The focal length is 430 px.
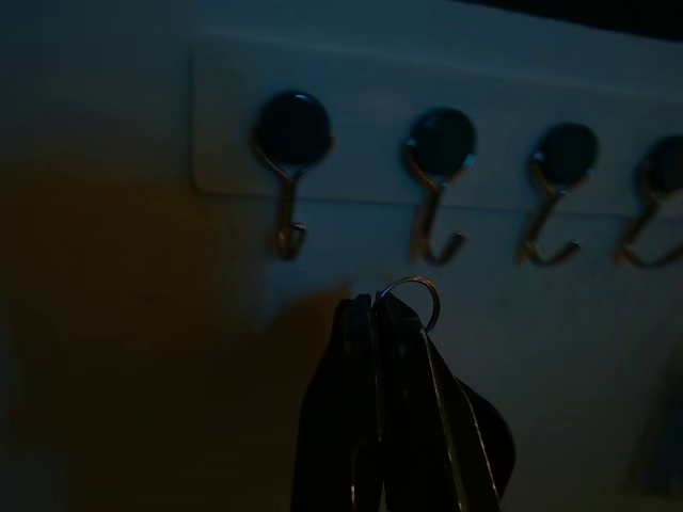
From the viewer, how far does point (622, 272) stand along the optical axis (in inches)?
5.83

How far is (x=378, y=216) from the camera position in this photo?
11.4 centimetres

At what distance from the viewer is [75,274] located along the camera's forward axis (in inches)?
3.92

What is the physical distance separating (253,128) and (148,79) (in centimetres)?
2.3

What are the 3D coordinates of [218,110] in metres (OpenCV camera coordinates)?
(-0.027, -0.034, 0.095)

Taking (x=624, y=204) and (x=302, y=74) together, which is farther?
(x=624, y=204)

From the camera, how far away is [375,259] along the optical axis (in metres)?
0.116

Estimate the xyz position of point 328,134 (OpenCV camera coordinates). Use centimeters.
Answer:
(-0.3, -3.0, 10.1)

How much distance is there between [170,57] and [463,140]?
0.233ft

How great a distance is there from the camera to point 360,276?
11.7 cm

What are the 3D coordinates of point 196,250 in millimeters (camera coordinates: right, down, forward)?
(-35, -3, 103)

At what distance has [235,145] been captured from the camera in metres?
0.098

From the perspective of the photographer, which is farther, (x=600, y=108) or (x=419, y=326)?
(x=600, y=108)

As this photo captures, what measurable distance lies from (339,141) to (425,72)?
0.087ft

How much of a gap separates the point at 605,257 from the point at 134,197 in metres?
0.143

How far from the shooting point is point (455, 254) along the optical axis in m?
0.126

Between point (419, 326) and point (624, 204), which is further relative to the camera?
point (624, 204)

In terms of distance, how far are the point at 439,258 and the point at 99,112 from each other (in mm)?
91

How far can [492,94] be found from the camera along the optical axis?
0.110 meters

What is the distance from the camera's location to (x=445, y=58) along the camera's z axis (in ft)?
0.341

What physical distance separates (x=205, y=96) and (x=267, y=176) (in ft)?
0.071
